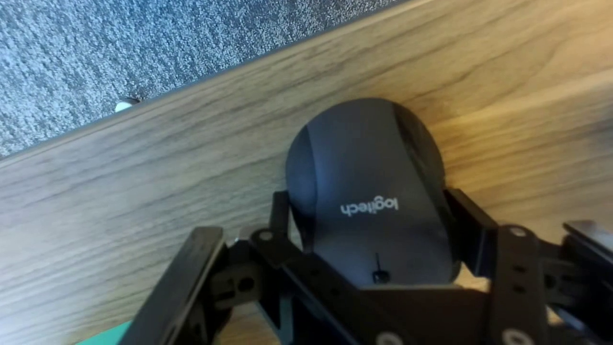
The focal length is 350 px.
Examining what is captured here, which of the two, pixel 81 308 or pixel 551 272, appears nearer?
pixel 551 272

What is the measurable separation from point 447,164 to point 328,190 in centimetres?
6.2

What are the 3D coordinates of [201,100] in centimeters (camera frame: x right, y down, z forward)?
(-4.6, -3.2, 15.4)

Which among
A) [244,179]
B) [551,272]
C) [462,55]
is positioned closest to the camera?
[551,272]

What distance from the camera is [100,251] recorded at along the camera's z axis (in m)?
0.19

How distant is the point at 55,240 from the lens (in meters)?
0.19

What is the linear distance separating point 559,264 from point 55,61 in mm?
1127

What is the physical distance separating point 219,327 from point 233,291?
0.037 feet

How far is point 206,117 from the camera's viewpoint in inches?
6.21

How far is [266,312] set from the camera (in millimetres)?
116

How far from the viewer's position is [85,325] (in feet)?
0.72

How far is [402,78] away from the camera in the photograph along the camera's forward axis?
5.71 inches

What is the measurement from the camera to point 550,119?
14.8 cm

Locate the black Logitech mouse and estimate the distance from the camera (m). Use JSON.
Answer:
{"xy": [364, 162], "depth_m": 0.133}

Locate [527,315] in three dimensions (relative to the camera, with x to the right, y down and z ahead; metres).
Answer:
(0.047, 0.030, 0.074)

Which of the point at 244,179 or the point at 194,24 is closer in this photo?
the point at 244,179

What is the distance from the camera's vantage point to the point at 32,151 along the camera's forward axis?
171mm

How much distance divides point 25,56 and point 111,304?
3.284ft

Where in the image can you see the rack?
[108,335]
